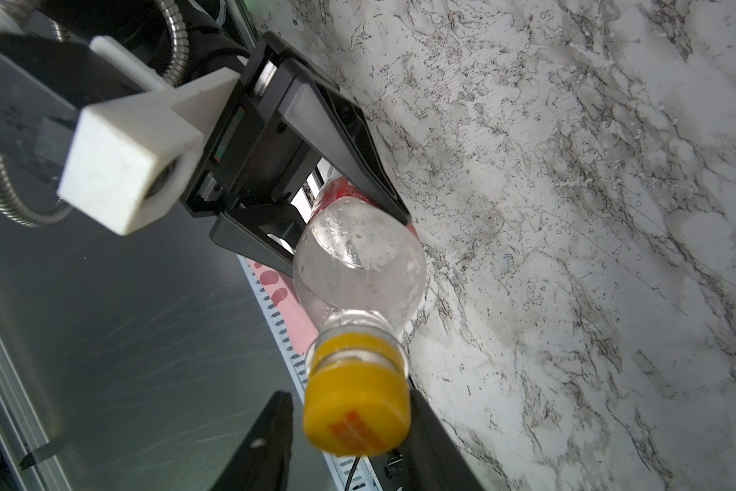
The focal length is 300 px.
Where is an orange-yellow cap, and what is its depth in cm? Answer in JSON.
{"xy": [357, 411], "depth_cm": 7.5}
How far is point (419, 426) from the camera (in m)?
0.08
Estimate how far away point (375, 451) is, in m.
0.08
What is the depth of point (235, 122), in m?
0.15
